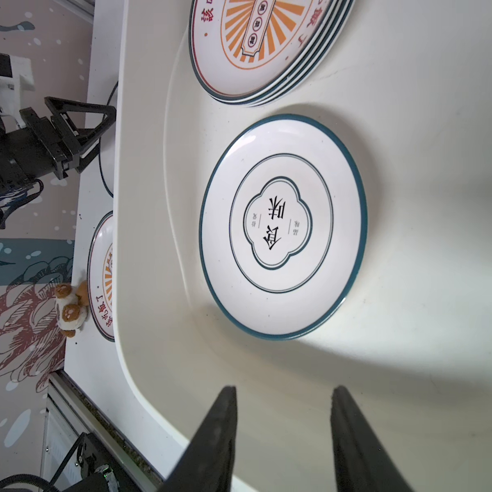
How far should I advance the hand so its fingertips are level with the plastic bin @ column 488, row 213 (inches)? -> 3.6 inches
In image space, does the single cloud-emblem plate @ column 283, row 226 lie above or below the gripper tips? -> above
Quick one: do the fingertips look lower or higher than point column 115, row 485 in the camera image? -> higher
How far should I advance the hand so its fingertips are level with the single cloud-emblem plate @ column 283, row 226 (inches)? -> 6.3 inches
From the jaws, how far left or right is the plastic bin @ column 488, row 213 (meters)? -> 0.124 meters right
